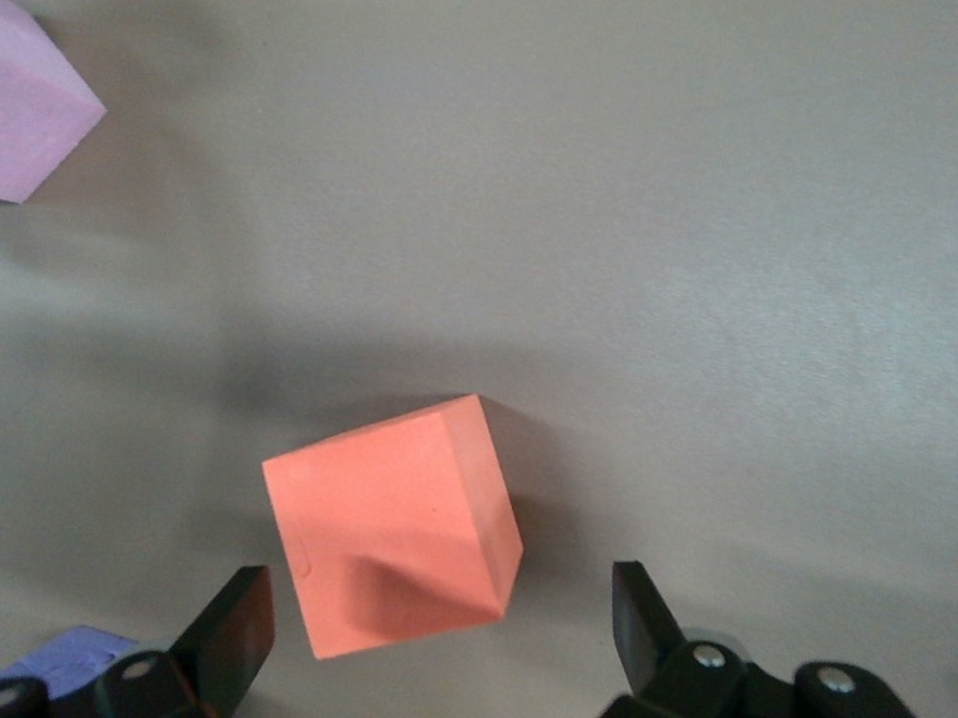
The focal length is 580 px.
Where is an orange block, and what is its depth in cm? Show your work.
Position in the image: (394, 512)
Endpoints: (368, 427), (427, 633)
Size in the image = √((427 - 368)² + (633 - 427)²) = 214 px
True size ≈ 6.1 cm
Distance from the camera = focal length × true size / size in the image = 580 × 6.1 / 214 = 16.5 cm
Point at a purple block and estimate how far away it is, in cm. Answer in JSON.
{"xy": [48, 105], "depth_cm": 22.8}
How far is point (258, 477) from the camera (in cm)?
23.6
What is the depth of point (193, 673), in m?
0.111
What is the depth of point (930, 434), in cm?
19.2
